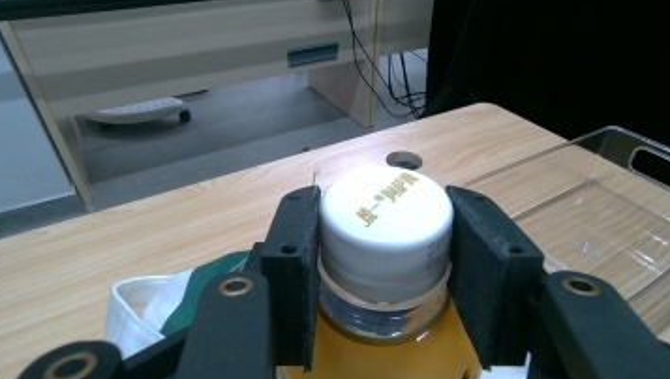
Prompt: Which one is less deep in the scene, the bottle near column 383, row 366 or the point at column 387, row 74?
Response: bottle near column 383, row 366

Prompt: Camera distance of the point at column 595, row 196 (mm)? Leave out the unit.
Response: 490

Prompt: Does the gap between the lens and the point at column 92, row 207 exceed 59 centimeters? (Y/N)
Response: Y

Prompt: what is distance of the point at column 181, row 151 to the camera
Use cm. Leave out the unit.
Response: 169.6

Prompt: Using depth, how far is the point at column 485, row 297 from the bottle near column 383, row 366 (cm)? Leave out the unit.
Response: 2.5

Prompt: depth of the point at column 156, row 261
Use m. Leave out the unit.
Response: 0.399

